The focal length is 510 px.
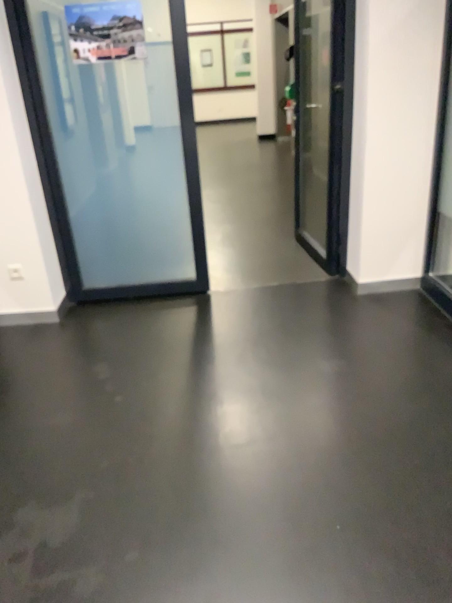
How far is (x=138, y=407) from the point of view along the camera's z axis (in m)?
2.30

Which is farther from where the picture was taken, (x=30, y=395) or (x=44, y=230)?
(x=44, y=230)

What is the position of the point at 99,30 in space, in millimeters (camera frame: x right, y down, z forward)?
(-693, -1451, 2795)

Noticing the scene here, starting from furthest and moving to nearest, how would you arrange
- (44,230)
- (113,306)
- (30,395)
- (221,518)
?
(113,306), (44,230), (30,395), (221,518)

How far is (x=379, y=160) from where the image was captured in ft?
9.50

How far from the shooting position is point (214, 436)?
209 centimetres

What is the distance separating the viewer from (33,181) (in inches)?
114

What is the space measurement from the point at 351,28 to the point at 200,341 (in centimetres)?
196

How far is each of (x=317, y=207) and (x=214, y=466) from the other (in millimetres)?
2596

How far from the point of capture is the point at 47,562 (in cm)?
160

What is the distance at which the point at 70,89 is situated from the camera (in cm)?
293

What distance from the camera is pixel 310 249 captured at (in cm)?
407

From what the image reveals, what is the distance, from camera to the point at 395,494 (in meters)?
1.74

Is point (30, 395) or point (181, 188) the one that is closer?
point (30, 395)

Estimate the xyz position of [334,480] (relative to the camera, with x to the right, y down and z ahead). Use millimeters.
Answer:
(391, 663, 1818)

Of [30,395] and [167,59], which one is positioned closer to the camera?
[30,395]

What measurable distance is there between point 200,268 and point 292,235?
4.37 feet

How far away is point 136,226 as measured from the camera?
130 inches

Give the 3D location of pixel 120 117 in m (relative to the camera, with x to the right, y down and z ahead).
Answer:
(-0.62, -1.04, 2.99)

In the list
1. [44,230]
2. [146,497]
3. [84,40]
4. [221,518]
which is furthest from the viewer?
[44,230]

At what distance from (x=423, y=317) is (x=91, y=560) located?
6.93ft

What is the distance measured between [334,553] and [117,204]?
238cm

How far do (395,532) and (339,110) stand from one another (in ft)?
7.87
